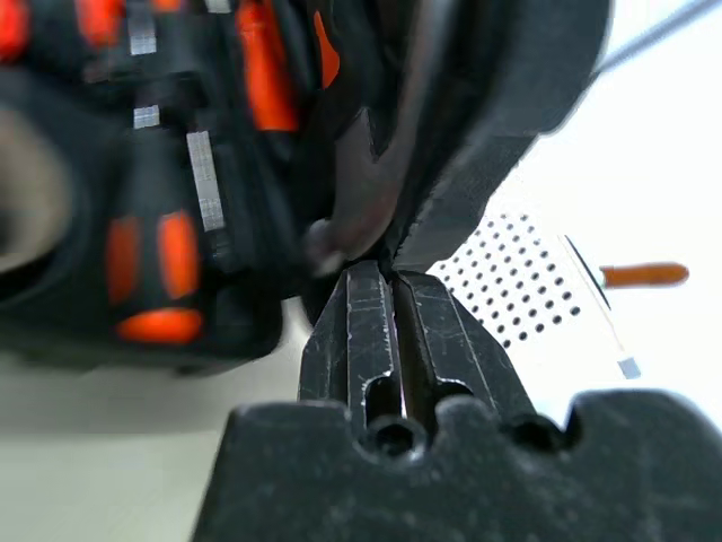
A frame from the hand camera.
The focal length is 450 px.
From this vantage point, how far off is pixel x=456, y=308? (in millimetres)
84
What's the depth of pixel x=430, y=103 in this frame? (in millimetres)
85
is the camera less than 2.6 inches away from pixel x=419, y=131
no
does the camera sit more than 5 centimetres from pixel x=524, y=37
yes
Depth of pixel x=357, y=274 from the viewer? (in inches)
3.7
